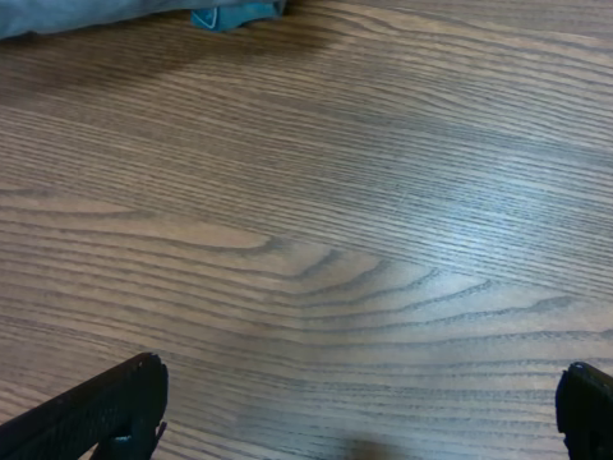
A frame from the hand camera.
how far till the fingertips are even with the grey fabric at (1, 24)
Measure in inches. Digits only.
6.3

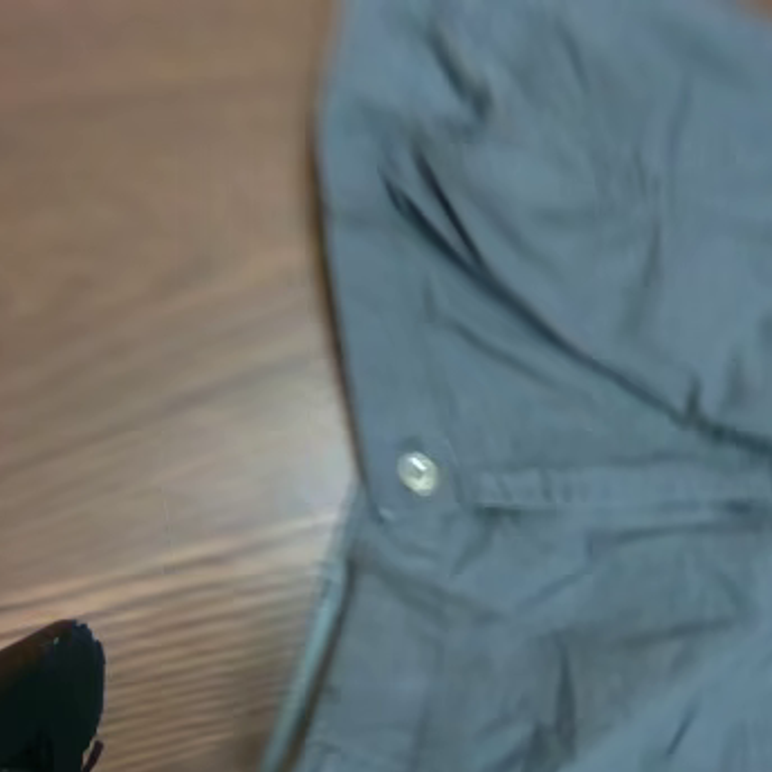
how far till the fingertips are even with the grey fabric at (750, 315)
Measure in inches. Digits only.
10.9

